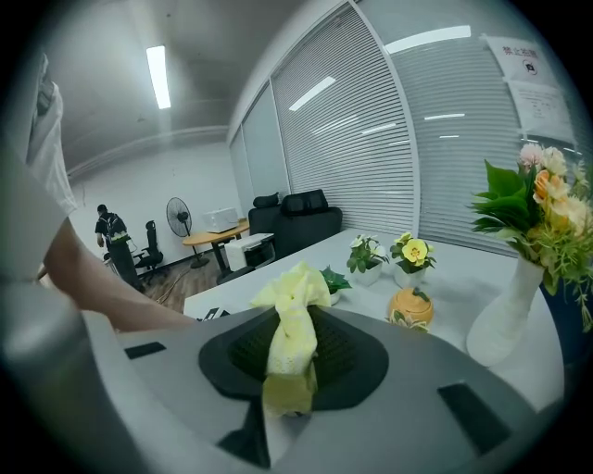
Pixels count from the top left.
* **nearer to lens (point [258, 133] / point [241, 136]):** Point [258, 133]
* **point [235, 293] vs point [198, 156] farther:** Point [198, 156]
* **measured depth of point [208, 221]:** 1.67 meters
